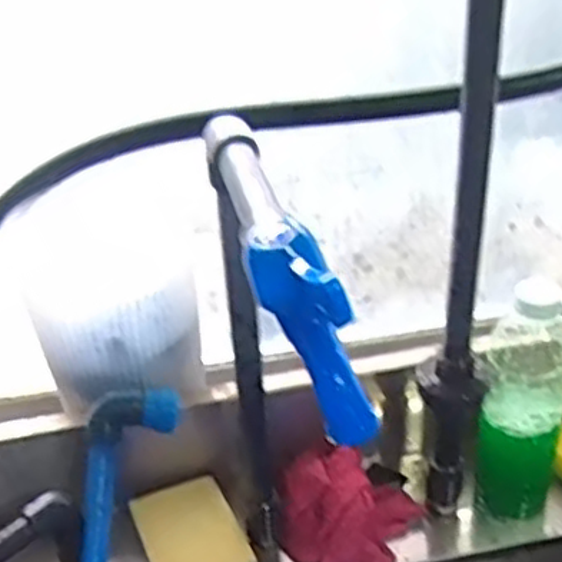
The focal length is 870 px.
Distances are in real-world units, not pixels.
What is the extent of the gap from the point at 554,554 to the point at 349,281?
0.298 metres

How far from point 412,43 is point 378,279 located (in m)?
0.222

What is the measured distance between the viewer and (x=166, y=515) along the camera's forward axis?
68.5 cm

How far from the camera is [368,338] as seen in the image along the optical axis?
85.8cm

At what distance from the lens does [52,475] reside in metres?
0.683

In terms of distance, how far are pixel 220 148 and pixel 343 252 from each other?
1.147ft

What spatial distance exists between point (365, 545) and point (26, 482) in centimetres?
27.5

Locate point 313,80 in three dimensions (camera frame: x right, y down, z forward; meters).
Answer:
(0.027, -0.168, 0.747)

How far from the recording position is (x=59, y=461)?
68.3 cm

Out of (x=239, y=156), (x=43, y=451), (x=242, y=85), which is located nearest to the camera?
(x=239, y=156)

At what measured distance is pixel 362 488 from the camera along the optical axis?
684 millimetres

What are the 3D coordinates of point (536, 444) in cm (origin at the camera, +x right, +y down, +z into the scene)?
(19.9, 12.7, 67.9)

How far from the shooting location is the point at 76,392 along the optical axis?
0.705 m

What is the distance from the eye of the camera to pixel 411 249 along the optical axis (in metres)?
0.814

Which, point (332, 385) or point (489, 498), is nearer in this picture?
point (332, 385)

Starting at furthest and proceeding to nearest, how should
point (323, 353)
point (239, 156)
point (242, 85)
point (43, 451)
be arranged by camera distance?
point (242, 85) → point (43, 451) → point (239, 156) → point (323, 353)

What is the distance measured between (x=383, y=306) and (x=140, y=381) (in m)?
0.273

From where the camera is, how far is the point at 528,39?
669 millimetres

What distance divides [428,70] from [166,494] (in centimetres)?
40.5

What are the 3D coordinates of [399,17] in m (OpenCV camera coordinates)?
(0.093, -0.206, 0.700)

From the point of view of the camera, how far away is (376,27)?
2.332 ft

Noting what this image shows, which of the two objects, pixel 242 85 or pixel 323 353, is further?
pixel 242 85
